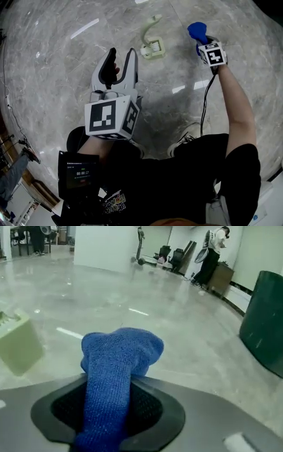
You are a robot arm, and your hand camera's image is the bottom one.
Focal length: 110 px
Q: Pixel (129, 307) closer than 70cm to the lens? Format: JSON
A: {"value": true}
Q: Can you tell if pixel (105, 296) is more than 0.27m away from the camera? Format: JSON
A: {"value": true}
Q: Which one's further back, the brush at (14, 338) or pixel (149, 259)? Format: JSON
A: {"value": "pixel (149, 259)"}
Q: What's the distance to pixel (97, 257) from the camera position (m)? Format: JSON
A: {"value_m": 0.949}
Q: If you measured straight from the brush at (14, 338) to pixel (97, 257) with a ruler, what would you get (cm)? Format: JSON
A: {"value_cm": 131.3}
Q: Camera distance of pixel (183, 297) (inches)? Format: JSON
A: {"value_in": 39.5}
